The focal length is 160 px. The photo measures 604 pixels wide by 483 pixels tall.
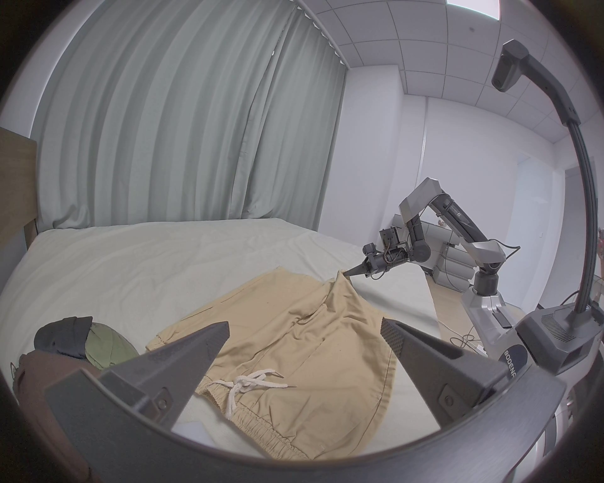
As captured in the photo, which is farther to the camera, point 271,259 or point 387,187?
point 387,187

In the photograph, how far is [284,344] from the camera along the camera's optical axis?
0.287m

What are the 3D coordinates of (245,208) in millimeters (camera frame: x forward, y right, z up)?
(1439, -516, 308)

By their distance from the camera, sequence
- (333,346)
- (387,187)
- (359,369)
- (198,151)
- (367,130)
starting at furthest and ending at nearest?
(387,187) → (367,130) → (198,151) → (333,346) → (359,369)

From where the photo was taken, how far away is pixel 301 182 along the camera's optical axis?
74.49 inches

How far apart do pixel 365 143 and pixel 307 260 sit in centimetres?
195.9

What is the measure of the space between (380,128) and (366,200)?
99.6 cm

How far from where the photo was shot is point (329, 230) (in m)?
2.331

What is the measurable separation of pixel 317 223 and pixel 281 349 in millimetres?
2178

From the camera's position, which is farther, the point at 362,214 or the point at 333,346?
the point at 362,214

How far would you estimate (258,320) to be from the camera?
1.011 feet

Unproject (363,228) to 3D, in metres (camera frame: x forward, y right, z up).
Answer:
(2.119, 0.825, 0.185)

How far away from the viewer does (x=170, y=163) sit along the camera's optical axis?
79.0 cm

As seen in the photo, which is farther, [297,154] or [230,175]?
[297,154]

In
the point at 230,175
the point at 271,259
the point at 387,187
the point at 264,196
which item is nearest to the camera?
the point at 271,259

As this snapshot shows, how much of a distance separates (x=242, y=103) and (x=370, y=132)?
1.630m

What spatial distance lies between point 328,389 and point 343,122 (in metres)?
2.632

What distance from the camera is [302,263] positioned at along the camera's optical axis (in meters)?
0.700

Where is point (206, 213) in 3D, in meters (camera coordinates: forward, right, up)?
(1.150, -0.743, 0.224)

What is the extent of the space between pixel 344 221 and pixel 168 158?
6.698 feet

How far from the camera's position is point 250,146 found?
3.830 feet

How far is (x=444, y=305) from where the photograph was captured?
4.499 feet

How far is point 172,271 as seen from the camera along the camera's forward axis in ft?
1.355
